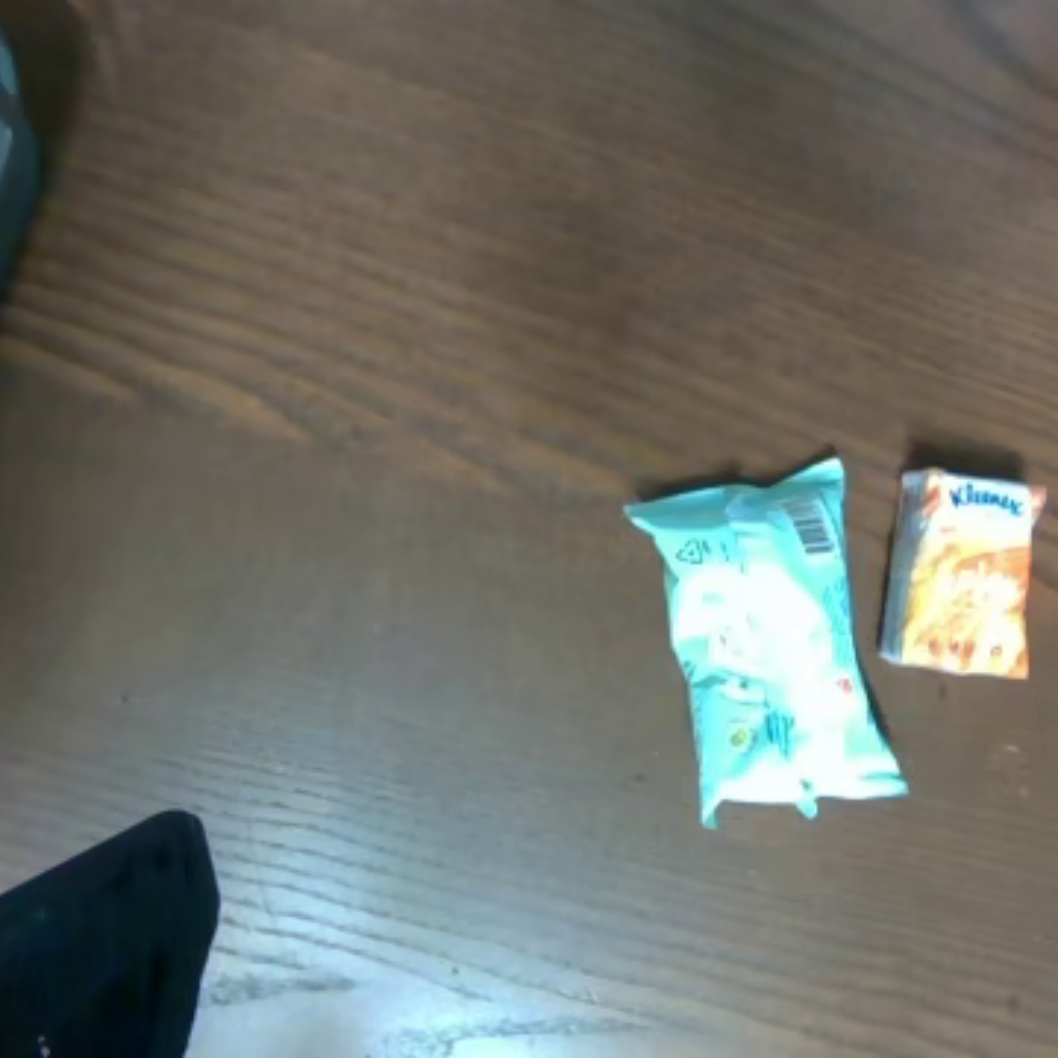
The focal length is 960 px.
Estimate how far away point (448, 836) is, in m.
0.34
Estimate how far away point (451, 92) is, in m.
0.36
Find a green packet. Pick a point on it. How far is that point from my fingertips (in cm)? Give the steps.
Where the fingertips would meet: at (653, 869), depth: about 9.5 cm
Green packet: at (750, 542), depth: about 33.4 cm
Ahead = object depth - fingertip depth = 33.4 - 9.5 = 23.9 cm
Right of the fingertips: about 3.2 cm
Down from the fingertips: about -3.0 cm
Straight-line distance = sqrt(ahead^2 + right^2 + down^2) = sqrt(23.9^2 + 3.2^2 + (-3.0)^2) = 24.3 cm
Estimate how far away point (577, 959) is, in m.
0.35
